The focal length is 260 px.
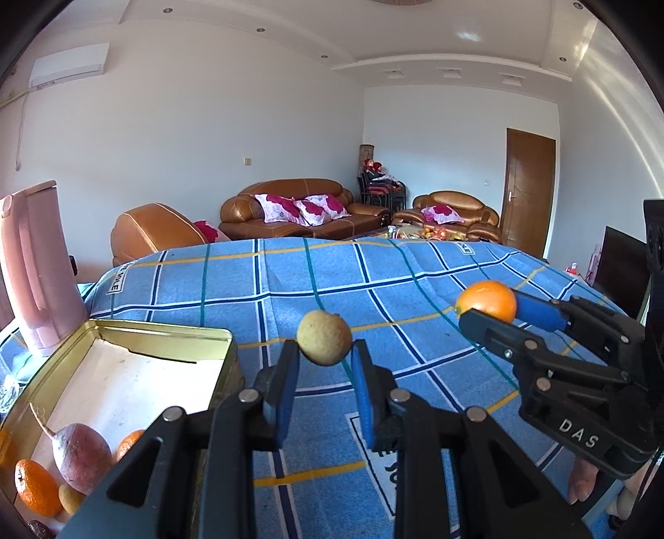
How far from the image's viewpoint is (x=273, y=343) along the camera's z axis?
267mm

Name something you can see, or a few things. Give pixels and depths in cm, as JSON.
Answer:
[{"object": "gold tin", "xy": [166, 331], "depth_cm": 20.3}, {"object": "small tan fruit", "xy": [323, 338], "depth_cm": 11.1}]

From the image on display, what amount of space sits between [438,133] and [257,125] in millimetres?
2868

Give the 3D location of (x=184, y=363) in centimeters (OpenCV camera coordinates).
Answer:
(-13.9, 8.0, 21.6)

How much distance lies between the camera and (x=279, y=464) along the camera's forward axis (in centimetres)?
14.1

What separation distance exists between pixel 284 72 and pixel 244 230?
230.3cm

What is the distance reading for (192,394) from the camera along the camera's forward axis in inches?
7.30

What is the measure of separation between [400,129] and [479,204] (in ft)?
6.214

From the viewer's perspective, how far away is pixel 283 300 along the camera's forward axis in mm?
326

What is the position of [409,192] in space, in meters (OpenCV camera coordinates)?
(1.461, -1.569, 4.003)

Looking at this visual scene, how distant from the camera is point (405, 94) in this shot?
133.11 inches

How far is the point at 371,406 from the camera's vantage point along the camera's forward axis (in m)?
0.074

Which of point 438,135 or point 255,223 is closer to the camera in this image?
point 255,223

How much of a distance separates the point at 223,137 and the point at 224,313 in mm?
2673

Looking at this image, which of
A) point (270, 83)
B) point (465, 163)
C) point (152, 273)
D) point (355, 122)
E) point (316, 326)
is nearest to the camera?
point (316, 326)

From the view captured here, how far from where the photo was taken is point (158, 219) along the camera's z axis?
1054mm

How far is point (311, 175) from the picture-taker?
3.404 metres

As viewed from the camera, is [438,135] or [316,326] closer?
[316,326]
